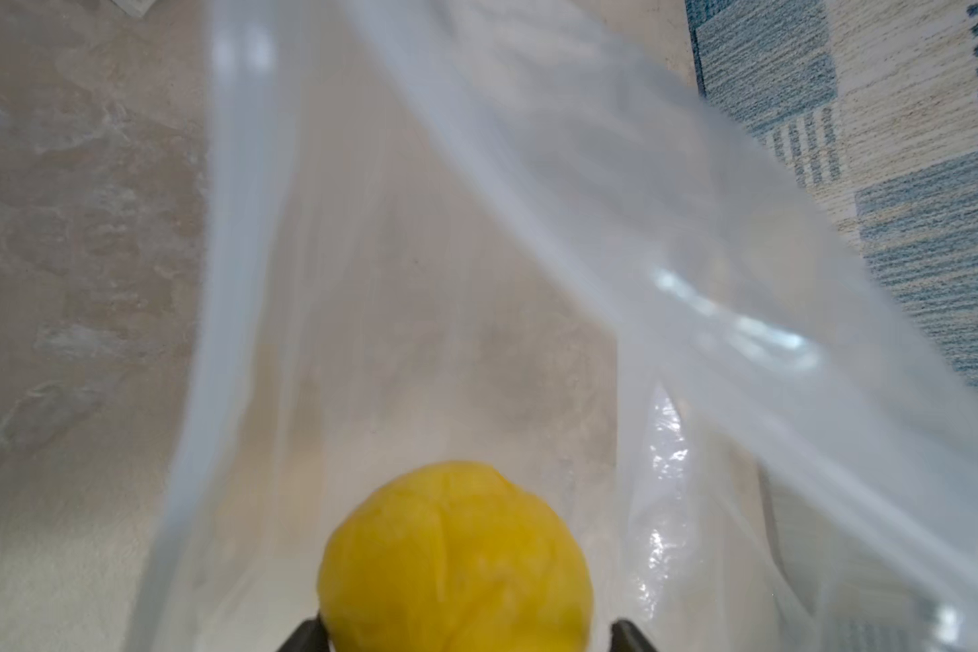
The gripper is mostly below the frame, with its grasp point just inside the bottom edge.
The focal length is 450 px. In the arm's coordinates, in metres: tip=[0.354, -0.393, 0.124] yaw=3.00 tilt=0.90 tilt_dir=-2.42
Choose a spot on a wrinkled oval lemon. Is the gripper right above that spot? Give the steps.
Wrinkled oval lemon: pixel (455, 586)
Going straight down, the gripper lands at: (464, 650)
Offset right in the picture ≈ -0.008 m
Offset up in the picture ≈ 0.015 m
Picture right, in the arm's axes = (cos(yaw), sin(yaw)) = (cos(3.00), sin(3.00)) = (-0.990, 0.141)
Picture up, in the arm's axes = (-sin(yaw), cos(yaw)) = (-0.141, -0.990)
Move = offset right * picture right + offset up * picture up = -0.008 * (-0.990, 0.141) + 0.015 * (-0.141, -0.990) = (0.006, -0.016) m
Target = tip + move = (0.354, -0.393) + (0.006, -0.016) = (0.360, -0.409) m
Length of the move = sqrt(0.006^2 + (-0.016)^2) = 0.017 m
Lined up (within 0.02 m)? 0.017 < 0.02, so yes
